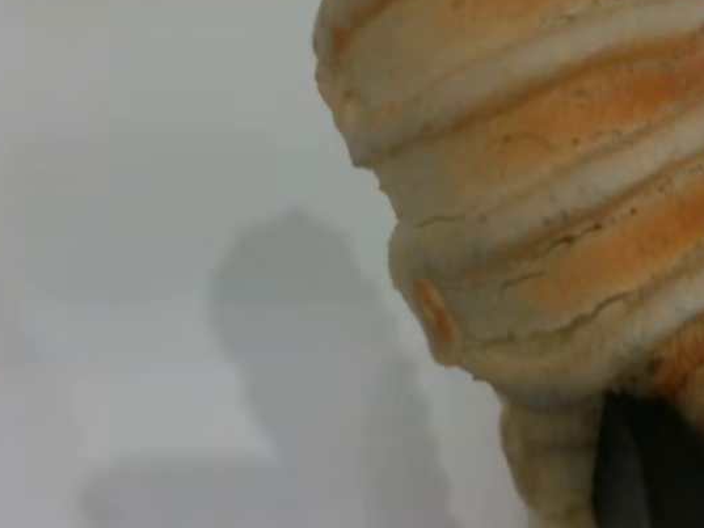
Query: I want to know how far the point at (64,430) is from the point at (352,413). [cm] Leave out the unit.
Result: 10.8
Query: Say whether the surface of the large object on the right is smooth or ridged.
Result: Ridged, with small cracks
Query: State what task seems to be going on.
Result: The gripper seems to be holding or handling a ridged object above a pale surface.
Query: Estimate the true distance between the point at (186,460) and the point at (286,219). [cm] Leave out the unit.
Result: 10.6
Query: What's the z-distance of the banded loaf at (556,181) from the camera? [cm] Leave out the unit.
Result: 10.4
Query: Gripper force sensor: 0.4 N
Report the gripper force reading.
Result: The gripper force reading is 0.4 N.
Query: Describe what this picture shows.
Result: A close view of a ridged, cream-and-orange object on the right, with a dark part at the lower right corner and soft grey shadows on a pale surface.
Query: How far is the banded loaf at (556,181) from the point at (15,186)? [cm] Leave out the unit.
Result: 27.8
